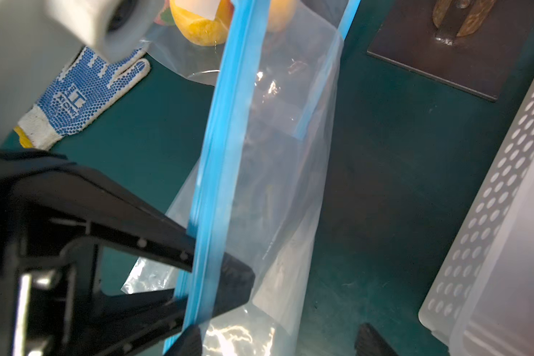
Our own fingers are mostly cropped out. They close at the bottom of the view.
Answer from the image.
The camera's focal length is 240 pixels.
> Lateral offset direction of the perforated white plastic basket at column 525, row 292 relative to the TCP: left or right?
Easy: right.
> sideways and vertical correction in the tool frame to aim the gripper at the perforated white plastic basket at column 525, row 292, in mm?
The sideways and vertical offset from the gripper's axis to the perforated white plastic basket at column 525, row 292 is 214 millimeters to the right and 68 millimeters down.
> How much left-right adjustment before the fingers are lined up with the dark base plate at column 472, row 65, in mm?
211 millimeters to the right to line up with the dark base plate at column 472, row 65.
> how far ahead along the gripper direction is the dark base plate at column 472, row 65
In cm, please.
23.3 centimeters in the pointing direction.
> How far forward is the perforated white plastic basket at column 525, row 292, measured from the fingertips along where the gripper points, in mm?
It's 94 millimeters.
